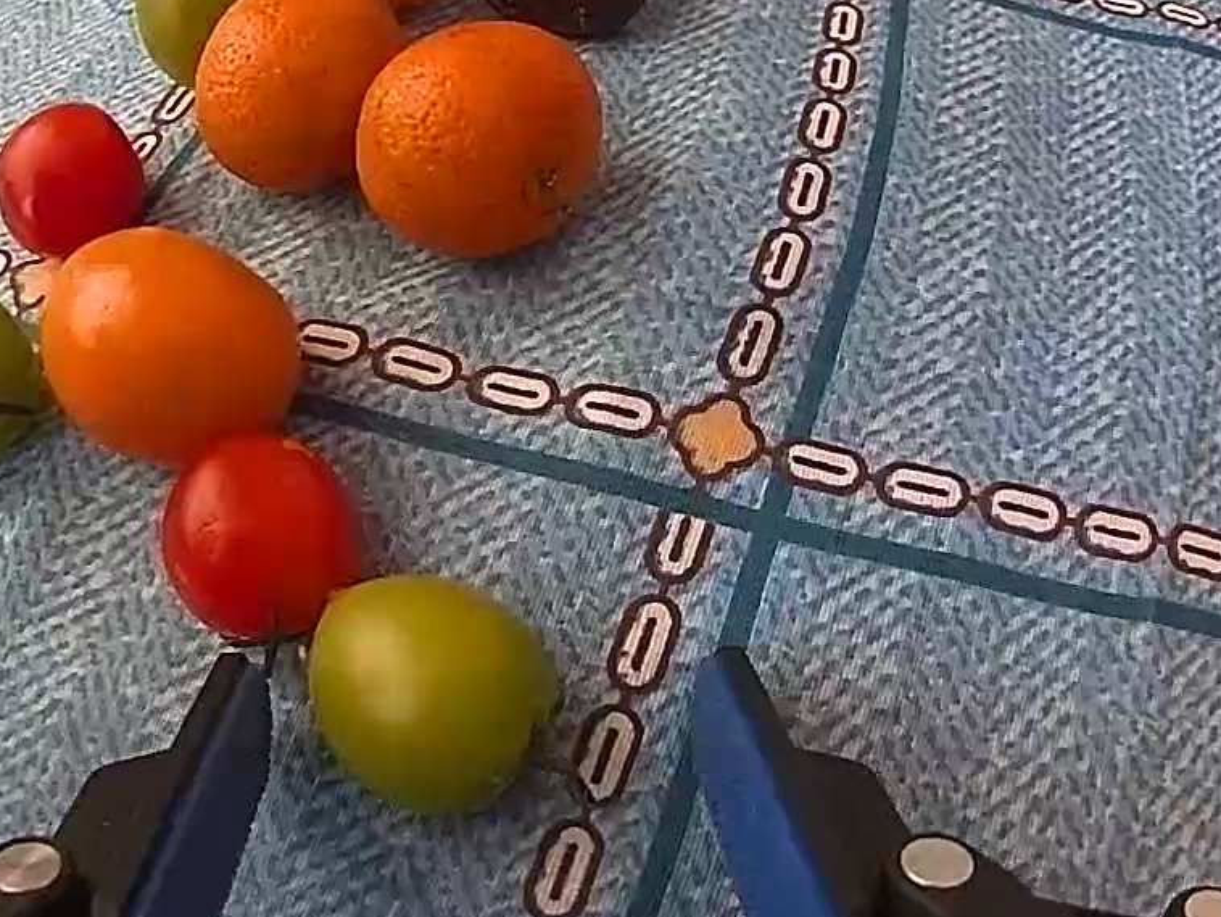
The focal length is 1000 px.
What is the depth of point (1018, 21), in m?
0.17
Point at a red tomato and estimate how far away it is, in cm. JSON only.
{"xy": [261, 537], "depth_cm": 12.3}
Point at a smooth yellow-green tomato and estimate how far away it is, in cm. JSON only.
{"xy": [430, 690], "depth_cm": 10.8}
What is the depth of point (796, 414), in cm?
14.2
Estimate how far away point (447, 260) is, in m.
0.16
